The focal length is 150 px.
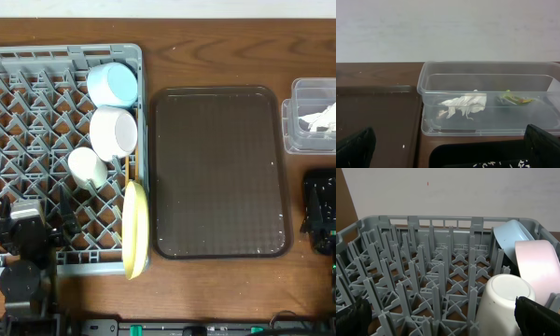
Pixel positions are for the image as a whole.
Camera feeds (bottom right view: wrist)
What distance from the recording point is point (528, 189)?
20.73 inches

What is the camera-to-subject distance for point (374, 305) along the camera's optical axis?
0.830 ft

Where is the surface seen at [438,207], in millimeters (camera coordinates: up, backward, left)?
(178, -605, 37)

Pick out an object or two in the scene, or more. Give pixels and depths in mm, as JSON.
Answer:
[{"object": "pink bowl", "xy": [537, 271], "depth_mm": 211}, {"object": "cup", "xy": [503, 301], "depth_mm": 171}]

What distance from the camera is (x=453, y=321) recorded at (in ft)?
0.812

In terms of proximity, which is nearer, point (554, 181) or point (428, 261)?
point (428, 261)

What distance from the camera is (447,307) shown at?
277mm

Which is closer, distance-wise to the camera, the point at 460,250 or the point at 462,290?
the point at 462,290

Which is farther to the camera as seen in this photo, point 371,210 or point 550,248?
point 371,210

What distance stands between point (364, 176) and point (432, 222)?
0.384m

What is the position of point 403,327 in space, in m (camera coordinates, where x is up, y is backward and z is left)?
(-0.124, -0.243, 0.073)

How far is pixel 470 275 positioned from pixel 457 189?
1.330 feet

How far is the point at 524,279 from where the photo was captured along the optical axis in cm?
21.0

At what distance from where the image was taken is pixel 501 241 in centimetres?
32.4

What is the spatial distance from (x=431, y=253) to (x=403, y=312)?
20.0cm

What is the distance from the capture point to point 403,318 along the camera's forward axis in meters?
0.255

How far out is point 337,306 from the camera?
27.3 cm

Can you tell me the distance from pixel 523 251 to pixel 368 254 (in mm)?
415
